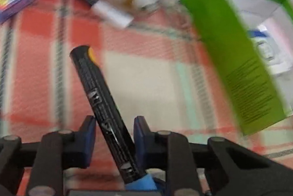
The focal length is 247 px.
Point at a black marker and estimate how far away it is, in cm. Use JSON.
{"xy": [98, 92], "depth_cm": 14.8}
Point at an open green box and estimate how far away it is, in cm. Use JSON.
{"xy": [246, 56], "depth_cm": 25.1}
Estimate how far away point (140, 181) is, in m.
0.131
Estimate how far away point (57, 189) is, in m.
0.063
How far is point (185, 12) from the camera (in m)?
0.329
